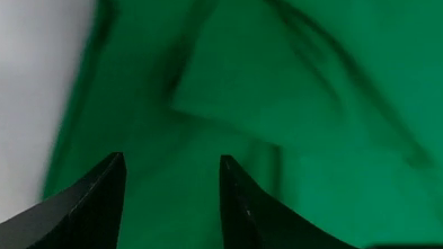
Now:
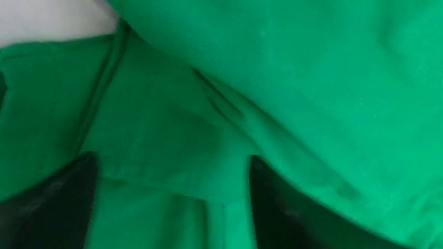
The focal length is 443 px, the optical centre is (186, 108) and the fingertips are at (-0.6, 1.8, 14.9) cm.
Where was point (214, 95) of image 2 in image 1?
[298, 41]
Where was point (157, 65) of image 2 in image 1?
[248, 6]
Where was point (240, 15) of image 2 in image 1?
out of view
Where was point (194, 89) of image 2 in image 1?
[279, 33]
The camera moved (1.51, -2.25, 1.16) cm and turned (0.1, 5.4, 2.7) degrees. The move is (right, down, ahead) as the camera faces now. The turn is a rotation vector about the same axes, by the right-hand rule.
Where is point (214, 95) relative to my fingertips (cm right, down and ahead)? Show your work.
Match in image 1: (298, 41)
Lens distortion: small
Without the rotation = (298, 41) rotated by (-0.1, -5.4, -2.7) degrees = (251, 39)
Parallax in y = 39 - 95 = -56 px
Pixels from centre = 39 - 108 = -69 px
Depth = (focal length * move down - pixels from centre * move ahead) / parallax = (443 * (-2.25) - (-69) * 1.16) / (-56) = (-996.75 - (-80.04)) / (-56) = -916.71 / (-56) = 16.4 cm
Right of the camera = (x - centre x) * depth / focal length = (214 - 186) * 16.4 / 443 = 1.0 cm
Down from the camera = (y - centre y) * depth / focal length = (95 - 108) * 16.4 / 443 = -0.5 cm
From the fingertips = (right, down, depth) - fingertips = (1.0, -0.5, 16.4) - (-0.6, 1.8, 14.9) = (1.6, -2.3, 1.5) cm
Is that point where the fingertips would close? no
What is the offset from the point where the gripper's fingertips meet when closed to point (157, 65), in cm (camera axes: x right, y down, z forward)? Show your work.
Match in image 1: (248, 6)
Lens distortion: small
Without the rotation = (248, 6) rotated by (-0.1, -5.4, -2.7) degrees = (201, 6)
Parallax in y = 6 - 65 = -59 px
Pixels from centre = 6 - 108 = -102 px
Depth = (focal length * move down - pixels from centre * move ahead) / parallax = (443 * (-2.25) - (-102) * 1.16) / (-59) = (-996.75 - (-118.32)) / (-59) = -878.43 / (-59) = 14.9 cm
Right of the camera = (x - centre x) * depth / focal length = (157 - 186) * 14.9 / 443 = -1.0 cm
Down from the camera = (y - centre y) * depth / focal length = (65 - 108) * 14.9 / 443 = -1.4 cm
From the fingertips = (right, down, depth) - fingertips = (-1.0, -1.4, 14.9) - (-0.6, 1.8, 14.9) = (-0.4, -3.2, 0.0) cm
Is that point where the fingertips would close? no
